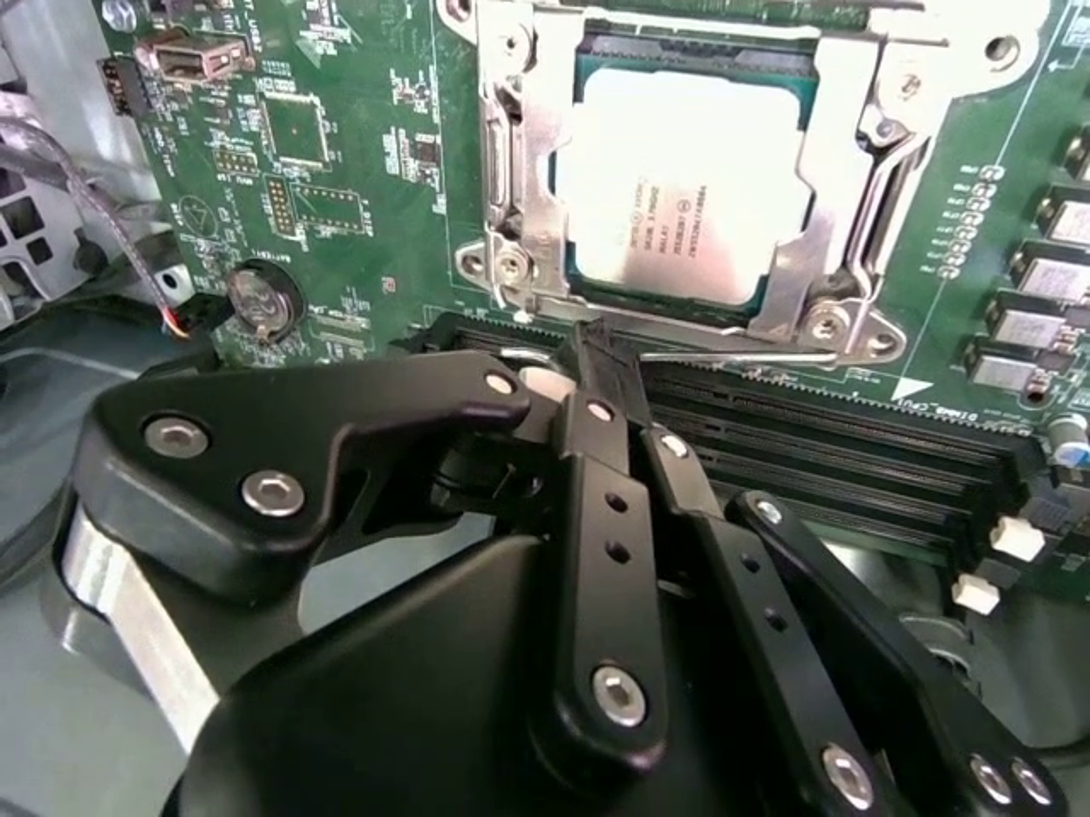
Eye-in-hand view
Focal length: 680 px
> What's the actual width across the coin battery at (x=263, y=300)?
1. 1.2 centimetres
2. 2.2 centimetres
2.
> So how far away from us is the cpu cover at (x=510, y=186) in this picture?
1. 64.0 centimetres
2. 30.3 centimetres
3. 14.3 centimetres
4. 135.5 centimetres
3.
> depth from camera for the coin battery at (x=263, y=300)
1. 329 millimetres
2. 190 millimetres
2.
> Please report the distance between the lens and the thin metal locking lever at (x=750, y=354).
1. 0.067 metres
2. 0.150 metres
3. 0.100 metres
2.
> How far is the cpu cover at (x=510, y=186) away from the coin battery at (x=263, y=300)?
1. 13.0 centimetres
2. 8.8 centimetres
2.
